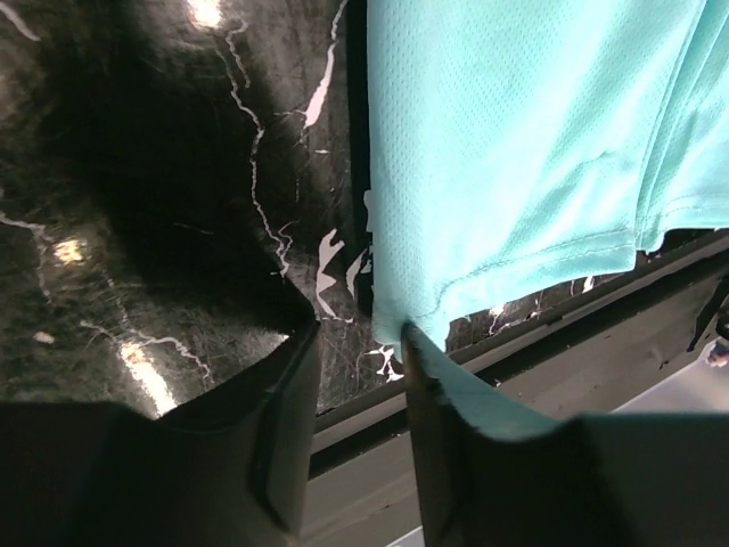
Q: I want the depth gap: how far behind the spot at pixel (590, 155) is the spot at pixel (365, 483)?
A: I'd say 7.2cm.
Q: Depth estimate for the spot at pixel (68, 343), please.
A: Looks like 11.3cm.
Q: Identify whichever of the spot at pixel (277, 482) and the spot at pixel (355, 97) lies farther from the camera.
A: The spot at pixel (355, 97) is further.
Q: the spot at pixel (1, 378) further than 20cm from cam
(yes/no)
A: no
Q: Estimate the distance between the camera and the spot at pixel (100, 364).
A: About 12.1cm.
Q: Kindly provide the distance between the spot at pixel (365, 483) and the spot at pixel (355, 97).
A: ~19.3cm
